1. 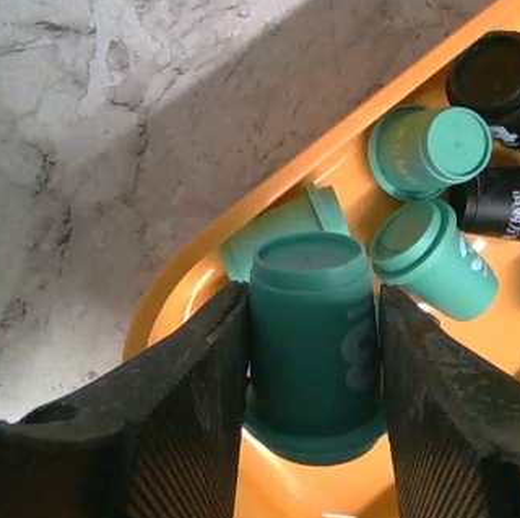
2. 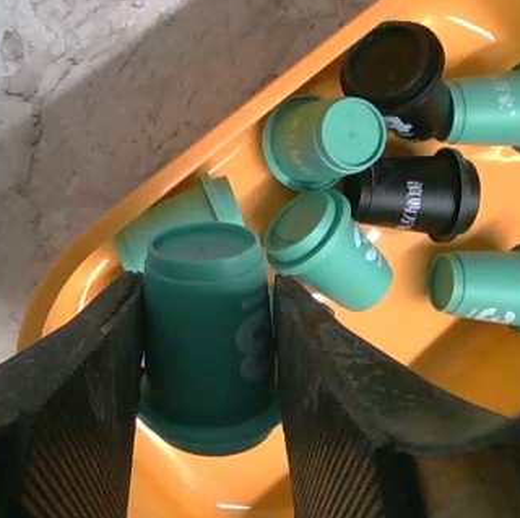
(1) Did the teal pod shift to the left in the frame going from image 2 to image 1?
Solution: No.
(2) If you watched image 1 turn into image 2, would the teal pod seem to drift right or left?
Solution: Left.
